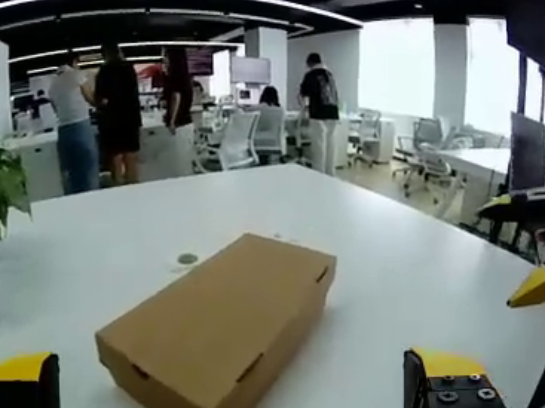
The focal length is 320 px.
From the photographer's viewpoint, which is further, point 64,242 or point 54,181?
point 54,181

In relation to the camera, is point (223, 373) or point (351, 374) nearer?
point (223, 373)

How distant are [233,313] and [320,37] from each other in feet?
23.18

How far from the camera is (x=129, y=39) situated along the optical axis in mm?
5425

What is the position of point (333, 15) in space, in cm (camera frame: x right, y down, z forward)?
(119.9, -340.6, 490.0)

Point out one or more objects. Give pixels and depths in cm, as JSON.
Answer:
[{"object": "closed cardboard shoe box", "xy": [219, 331], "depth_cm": 29.0}]

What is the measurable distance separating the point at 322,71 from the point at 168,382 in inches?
150.17

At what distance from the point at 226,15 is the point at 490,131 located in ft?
16.69

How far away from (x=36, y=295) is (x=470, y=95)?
17.778 feet

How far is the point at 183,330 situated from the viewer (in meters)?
0.29

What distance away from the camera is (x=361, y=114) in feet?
15.90

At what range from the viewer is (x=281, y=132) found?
3.56 metres

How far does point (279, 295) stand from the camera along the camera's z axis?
35.2 centimetres

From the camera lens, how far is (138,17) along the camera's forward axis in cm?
480.2

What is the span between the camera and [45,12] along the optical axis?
3.28m

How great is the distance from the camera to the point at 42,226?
0.69 m

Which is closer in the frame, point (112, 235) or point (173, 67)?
point (112, 235)

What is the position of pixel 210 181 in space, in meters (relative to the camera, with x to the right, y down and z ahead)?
(-0.217, -0.079, 1.086)
